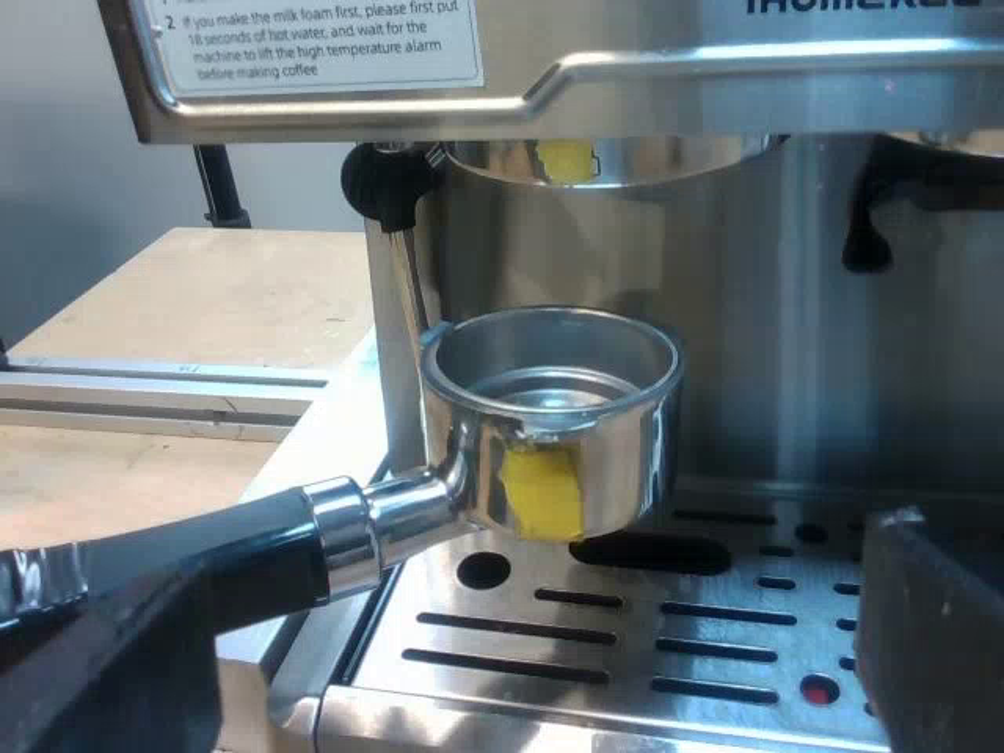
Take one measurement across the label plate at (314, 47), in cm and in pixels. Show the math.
True size ≈ 7.4 cm
Edges: (141, 52), (480, 52)
Size in the image = 480 - 141 = 339 px
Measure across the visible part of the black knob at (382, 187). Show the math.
True size ≈ 2.8 cm
Edges: (342, 183), (424, 193)
Size in the image = √((424 - 342)² + (193 - 183)²) = 83 px
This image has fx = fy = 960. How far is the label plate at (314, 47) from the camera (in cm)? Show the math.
Depth = focal length × true size / size in the image = 960 × 7.4 / 339 = 21.0 cm
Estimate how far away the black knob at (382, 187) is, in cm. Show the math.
Depth = focal length × true size / size in the image = 960 × 2.8 / 83 = 32.4 cm
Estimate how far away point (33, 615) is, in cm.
17.7
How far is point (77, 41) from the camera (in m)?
1.132
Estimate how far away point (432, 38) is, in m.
0.190
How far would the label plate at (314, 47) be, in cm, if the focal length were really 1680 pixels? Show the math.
Depth = focal length × true size / size in the image = 1680 × 7.4 / 339 = 36.7 cm
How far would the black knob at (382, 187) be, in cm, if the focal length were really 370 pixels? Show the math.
Depth = focal length × true size / size in the image = 370 × 2.8 / 83 = 12.5 cm
